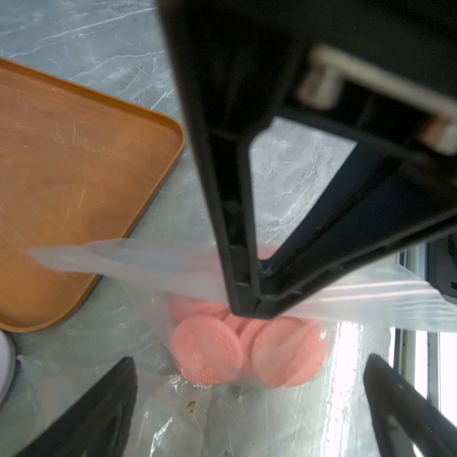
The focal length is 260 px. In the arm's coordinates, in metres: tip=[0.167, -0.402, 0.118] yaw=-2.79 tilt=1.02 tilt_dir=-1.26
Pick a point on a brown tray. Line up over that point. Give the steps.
Brown tray: pixel (30, 160)
Spot straight below the gripper: (243, 380)
Offset right in the picture ≈ -0.215 m
Offset up in the picture ≈ 0.178 m
Picture right, in the arm's axes = (cos(yaw), sin(yaw)) = (cos(-2.79), sin(-2.79)) = (-0.939, -0.344)
Picture up, in the arm's axes = (-sin(yaw), cos(yaw)) = (0.344, -0.939)
Move = offset right · picture right + offset up · picture up = -0.215 · (-0.939, -0.344) + 0.178 · (0.344, -0.939) = (0.263, -0.093) m
Target = tip + move = (0.167, -0.402) + (0.263, -0.093) = (0.430, -0.495) m
Distance to move = √(0.263² + (-0.093)²) = 0.279 m
Already lined up (within 0.02 m)? 0.279 ≥ 0.02, so no
